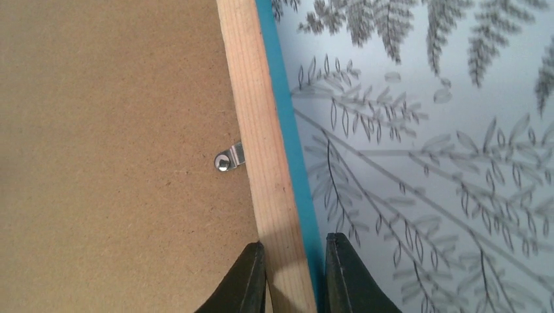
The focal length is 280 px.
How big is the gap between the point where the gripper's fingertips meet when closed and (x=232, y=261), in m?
0.023

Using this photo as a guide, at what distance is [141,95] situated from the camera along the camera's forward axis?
0.123 metres

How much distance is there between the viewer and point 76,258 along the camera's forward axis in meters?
0.135

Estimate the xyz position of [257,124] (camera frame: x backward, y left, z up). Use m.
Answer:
(-0.093, 0.007, 0.012)

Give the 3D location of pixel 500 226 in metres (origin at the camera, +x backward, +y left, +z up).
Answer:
(-0.084, -0.067, -0.020)

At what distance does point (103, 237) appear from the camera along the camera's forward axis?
130mm

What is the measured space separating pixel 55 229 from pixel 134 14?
0.113 meters

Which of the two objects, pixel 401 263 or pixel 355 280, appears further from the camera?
pixel 401 263

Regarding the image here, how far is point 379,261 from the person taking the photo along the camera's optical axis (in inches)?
3.73

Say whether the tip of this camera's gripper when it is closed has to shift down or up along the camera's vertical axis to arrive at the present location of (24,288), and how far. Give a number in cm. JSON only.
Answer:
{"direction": "down", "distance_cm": 3.3}

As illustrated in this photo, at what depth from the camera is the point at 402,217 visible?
93mm

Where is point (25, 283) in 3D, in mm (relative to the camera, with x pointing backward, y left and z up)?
(-144, 131, -65)

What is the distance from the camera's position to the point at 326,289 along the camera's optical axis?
0.288 feet

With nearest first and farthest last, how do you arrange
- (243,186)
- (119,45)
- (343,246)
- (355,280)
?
(355,280) < (343,246) < (243,186) < (119,45)

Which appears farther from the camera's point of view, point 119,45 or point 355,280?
point 119,45

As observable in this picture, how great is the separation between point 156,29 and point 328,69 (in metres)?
0.079

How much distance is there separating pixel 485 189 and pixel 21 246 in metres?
0.212

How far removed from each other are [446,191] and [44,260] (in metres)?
0.186

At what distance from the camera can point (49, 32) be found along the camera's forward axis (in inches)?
5.75

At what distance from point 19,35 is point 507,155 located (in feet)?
0.768

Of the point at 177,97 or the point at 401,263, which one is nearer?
the point at 401,263

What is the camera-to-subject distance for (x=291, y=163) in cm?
9.2

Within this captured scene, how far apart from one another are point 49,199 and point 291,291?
5.34 inches

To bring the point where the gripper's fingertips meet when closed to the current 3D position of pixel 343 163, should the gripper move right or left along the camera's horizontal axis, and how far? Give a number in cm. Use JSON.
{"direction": "right", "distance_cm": 2.2}

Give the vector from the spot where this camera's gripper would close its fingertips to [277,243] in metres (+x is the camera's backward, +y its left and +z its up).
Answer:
(0.009, 0.002, 0.008)

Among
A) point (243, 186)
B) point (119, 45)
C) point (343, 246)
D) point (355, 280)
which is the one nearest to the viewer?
point (355, 280)

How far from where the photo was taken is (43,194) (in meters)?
0.144
